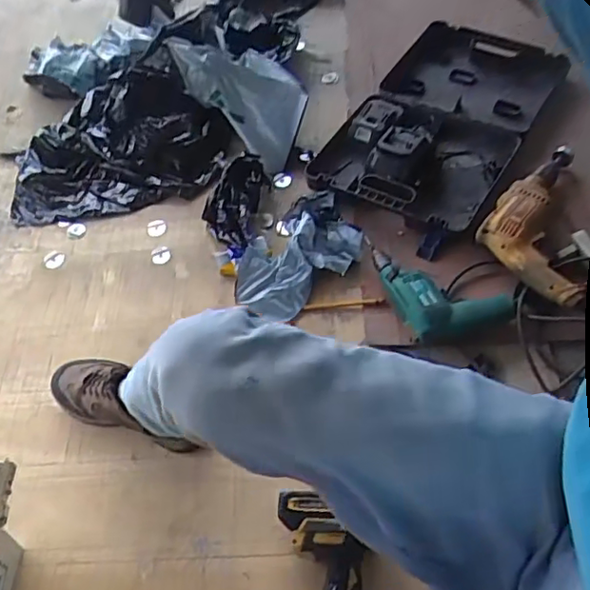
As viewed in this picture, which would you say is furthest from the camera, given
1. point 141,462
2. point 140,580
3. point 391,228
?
point 391,228

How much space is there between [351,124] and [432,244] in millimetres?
305

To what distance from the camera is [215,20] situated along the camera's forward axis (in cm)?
137.7

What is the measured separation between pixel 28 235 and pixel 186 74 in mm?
426

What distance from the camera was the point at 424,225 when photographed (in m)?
1.030

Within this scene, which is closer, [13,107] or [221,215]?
[221,215]

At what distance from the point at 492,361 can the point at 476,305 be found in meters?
0.085

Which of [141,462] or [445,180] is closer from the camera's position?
[141,462]

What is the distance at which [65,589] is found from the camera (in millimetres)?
769

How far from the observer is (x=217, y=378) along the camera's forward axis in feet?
1.417

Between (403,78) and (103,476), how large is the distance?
943 mm

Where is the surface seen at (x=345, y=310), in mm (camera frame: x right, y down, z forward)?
(82, 25, 976)

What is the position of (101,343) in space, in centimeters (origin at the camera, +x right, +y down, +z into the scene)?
(-31.0, 7.7, 97.1)

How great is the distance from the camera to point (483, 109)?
1.189 metres

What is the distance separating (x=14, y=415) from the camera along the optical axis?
92.7 cm

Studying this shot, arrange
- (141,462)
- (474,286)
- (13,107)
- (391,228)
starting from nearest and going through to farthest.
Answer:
1. (141,462)
2. (474,286)
3. (391,228)
4. (13,107)

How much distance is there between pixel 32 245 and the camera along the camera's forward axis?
113.4cm

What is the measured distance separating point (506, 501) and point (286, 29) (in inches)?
48.42

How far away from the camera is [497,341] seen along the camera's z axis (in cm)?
90.2

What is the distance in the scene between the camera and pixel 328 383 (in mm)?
440

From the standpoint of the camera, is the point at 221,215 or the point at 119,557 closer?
the point at 119,557

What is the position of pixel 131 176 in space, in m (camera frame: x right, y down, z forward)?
(-0.316, -0.230, 1.176)

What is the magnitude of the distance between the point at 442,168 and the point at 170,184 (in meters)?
0.516
